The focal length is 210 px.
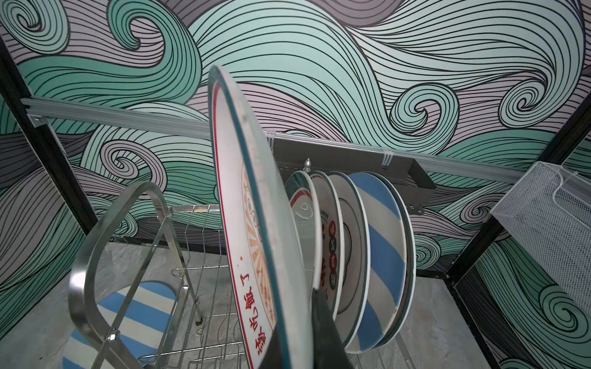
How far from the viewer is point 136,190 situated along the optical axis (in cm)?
24.8

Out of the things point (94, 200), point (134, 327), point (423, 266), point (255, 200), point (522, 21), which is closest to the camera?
point (255, 200)

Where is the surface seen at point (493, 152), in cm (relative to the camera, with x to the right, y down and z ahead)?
(46.2, -6.6, 50.7)

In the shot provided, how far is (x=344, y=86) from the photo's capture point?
0.44m

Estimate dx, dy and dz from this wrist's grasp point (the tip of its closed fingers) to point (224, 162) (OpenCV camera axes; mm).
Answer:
(-64, -65, 75)

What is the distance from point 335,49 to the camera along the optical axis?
409 millimetres

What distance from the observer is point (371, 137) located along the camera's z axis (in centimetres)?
49.9

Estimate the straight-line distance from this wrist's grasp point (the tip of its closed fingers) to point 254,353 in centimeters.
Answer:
10.2

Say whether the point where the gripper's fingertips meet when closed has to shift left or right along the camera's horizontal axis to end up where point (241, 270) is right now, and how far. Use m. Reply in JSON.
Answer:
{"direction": "left", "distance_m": 0.053}

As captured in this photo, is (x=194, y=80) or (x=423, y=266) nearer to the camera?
(x=194, y=80)

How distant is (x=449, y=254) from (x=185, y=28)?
93.2 cm

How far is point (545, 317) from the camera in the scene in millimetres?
479

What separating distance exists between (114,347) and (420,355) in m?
0.62

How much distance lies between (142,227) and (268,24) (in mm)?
681

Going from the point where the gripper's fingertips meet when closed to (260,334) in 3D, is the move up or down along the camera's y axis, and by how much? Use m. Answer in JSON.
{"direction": "down", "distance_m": 0.054}

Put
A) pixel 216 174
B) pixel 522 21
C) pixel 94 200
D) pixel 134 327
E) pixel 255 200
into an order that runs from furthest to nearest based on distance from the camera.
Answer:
1. pixel 94 200
2. pixel 134 327
3. pixel 522 21
4. pixel 216 174
5. pixel 255 200

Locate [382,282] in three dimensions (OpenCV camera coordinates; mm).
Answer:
(77, 93, 204)

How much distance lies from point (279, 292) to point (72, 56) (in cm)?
64.8

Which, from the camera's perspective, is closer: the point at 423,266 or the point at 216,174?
the point at 216,174

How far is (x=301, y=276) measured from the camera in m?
0.07

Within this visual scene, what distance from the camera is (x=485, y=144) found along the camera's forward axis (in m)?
0.50

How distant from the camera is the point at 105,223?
20.4cm

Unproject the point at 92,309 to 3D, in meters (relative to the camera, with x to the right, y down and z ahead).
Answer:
(-0.188, 0.106, 0.184)

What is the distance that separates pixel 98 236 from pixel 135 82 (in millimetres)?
394

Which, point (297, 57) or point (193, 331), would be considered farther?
point (193, 331)

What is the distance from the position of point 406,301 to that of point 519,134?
0.54 metres

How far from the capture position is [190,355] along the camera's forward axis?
0.45 metres
